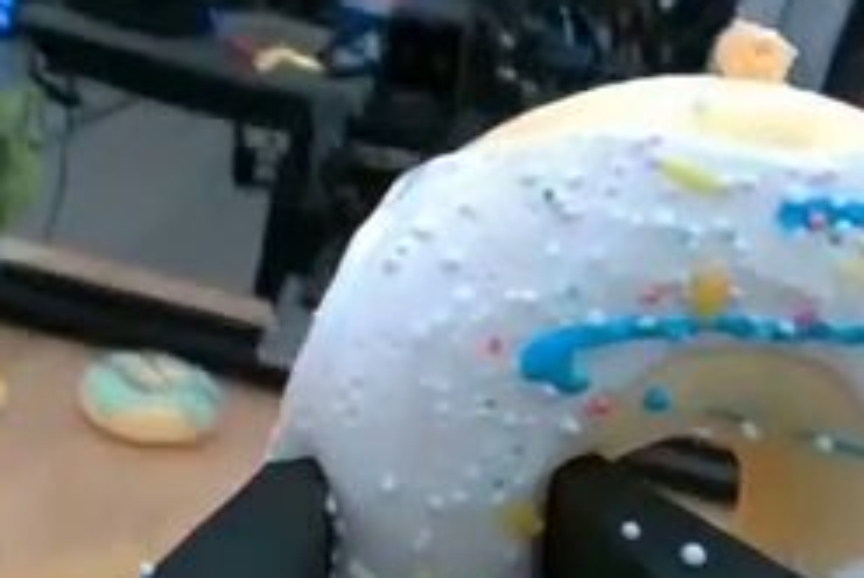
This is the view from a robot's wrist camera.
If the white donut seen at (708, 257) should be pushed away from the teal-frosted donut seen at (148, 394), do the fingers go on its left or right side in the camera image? left
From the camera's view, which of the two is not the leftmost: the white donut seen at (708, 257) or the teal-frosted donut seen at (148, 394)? the white donut
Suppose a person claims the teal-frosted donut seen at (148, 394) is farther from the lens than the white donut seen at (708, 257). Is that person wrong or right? right
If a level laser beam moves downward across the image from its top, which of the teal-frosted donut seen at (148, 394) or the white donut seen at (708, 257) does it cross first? the white donut
